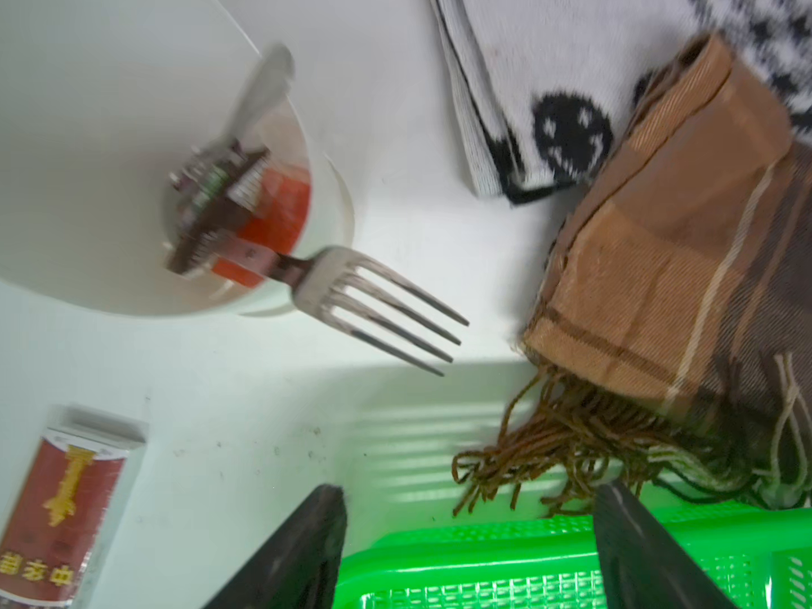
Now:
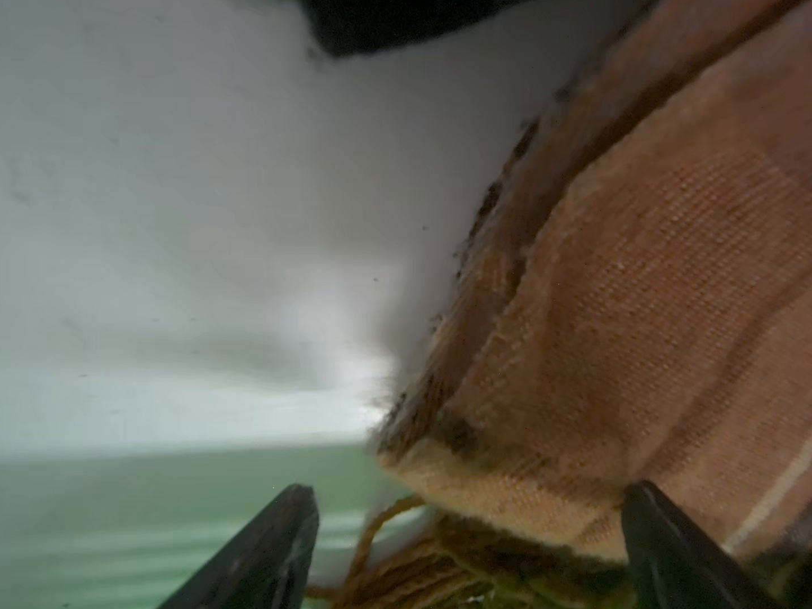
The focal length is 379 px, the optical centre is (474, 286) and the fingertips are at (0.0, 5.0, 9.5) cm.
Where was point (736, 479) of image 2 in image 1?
[666, 347]
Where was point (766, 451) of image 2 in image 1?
[675, 335]
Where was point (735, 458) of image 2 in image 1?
[662, 336]
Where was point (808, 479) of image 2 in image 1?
[701, 351]
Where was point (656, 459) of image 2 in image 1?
[628, 334]
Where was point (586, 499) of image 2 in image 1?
[603, 349]
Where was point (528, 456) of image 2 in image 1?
[579, 329]
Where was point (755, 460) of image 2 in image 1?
[672, 338]
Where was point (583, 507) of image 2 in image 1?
[603, 353]
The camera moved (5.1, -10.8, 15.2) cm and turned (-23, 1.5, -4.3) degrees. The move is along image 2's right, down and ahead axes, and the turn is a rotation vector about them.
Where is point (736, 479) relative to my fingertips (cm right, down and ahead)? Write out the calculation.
Match in image 1: (666, 347)
Lens distortion: small
Without the rotation = (666, 347) rotated by (23, -1.5, 4.3) degrees = (656, 207)
Disparity in y = 207 - 479 = -272 px
Pixels from centre = 207 - 286 = -79 px
Depth = (focal length × move down - pixels from centre × move ahead) / disparity = (379 × (-10.8) - (-79) × 15.2) / (-272) = (-4093.2 - (-1200.8)) / (-272) = -2892.4 / (-272) = 10.6 cm
Right of the camera ≈ 7.3 cm
Down from the camera ≈ 5.1 cm
From the fingertips = (right, down, depth) - fingertips = (7.3, 5.1, 10.6) - (0.0, 5.0, 9.5) = (7.3, 0.1, 1.1) cm
Between the fingers? no
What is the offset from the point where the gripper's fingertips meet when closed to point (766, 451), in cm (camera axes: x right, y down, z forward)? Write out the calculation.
Match in image 1: (675, 335)
Lens distortion: small
Without the rotation = (675, 335) rotated by (23, -1.5, 4.3) degrees = (668, 196)
Disparity in y = 196 - 451 = -255 px
Pixels from centre = 196 - 286 = -90 px
Depth = (focal length × move down - pixels from centre × move ahead) / disparity = (379 × (-10.8) - (-90) × 15.2) / (-255) = (-4093.2 - (-1368)) / (-255) = -2725.2 / (-255) = 10.7 cm
Right of the camera ≈ 8.3 cm
Down from the camera ≈ 4.4 cm
From the fingertips = (right, down, depth) - fingertips = (8.3, 4.4, 10.7) - (0.0, 5.0, 9.5) = (8.3, -0.6, 1.2) cm
Between the fingers? no
